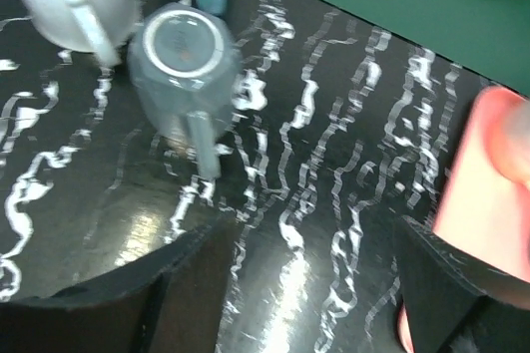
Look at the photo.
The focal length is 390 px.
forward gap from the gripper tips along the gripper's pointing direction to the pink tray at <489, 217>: 150 mm
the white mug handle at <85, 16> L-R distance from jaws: 173 mm to the left
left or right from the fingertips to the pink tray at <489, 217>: right
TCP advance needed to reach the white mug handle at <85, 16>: 189 mm
